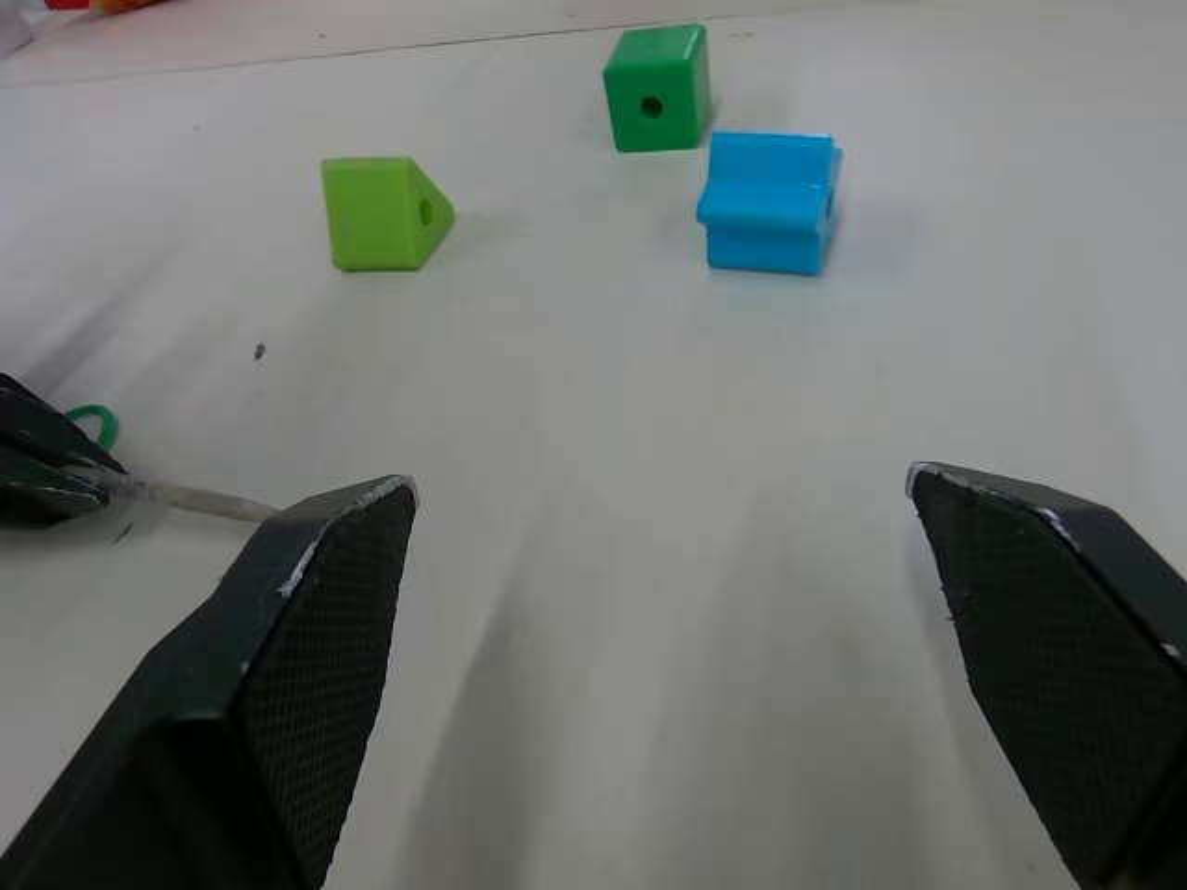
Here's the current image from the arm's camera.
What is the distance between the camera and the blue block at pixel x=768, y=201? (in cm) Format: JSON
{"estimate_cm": 17.3}

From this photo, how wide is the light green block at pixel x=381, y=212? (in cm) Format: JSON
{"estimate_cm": 3.9}

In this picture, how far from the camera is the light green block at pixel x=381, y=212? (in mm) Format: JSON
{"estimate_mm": 217}

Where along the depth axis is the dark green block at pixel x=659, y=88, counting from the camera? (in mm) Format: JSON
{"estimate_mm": 228}

